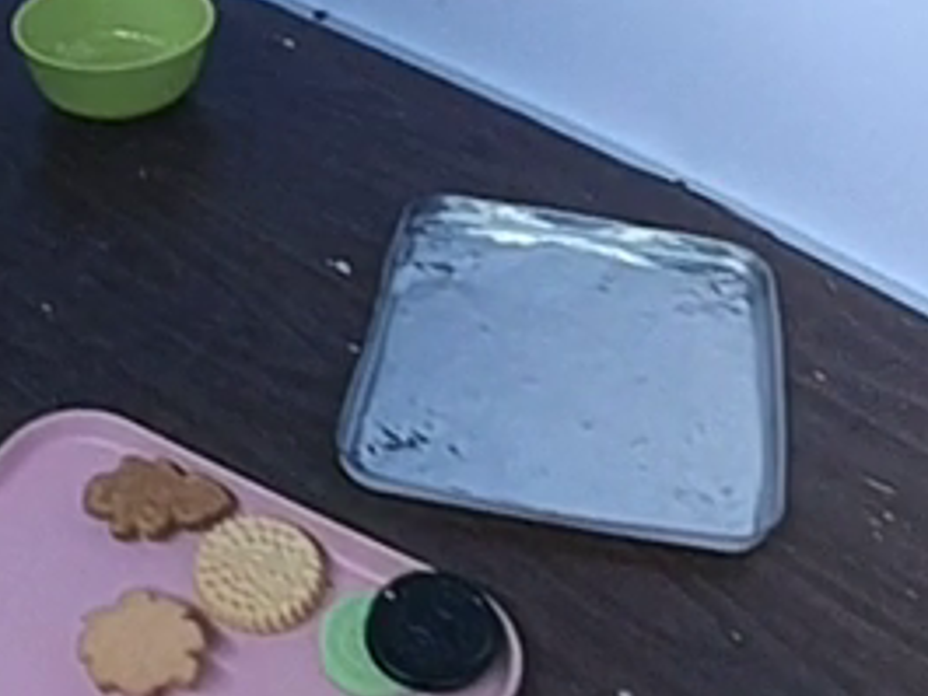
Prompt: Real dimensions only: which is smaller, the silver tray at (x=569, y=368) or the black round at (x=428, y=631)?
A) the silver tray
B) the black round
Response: B

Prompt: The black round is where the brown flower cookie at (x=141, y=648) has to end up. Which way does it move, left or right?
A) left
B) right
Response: B

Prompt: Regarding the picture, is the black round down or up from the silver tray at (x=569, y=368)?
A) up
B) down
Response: B

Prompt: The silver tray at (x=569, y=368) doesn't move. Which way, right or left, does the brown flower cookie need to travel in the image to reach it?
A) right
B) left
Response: A

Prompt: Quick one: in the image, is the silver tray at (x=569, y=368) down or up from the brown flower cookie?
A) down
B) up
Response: B

